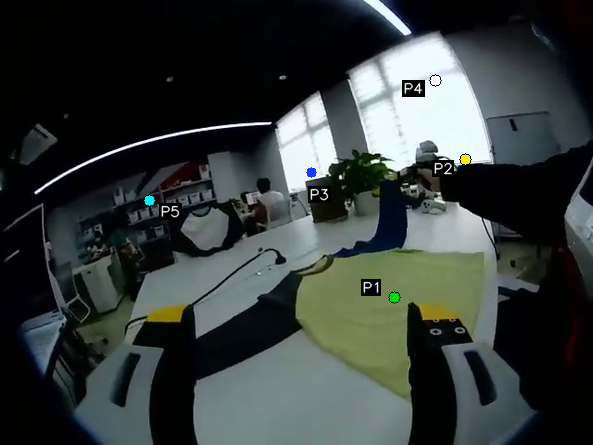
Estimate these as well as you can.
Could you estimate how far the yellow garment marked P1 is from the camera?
Approx. 0.30 meters
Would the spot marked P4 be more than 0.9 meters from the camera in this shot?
Yep
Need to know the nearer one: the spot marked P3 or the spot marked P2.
The spot marked P2
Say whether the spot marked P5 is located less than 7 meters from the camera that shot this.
Yep
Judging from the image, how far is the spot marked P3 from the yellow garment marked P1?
Approx. 3.73 meters
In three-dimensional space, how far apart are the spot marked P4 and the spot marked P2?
Approx. 1.05 meters
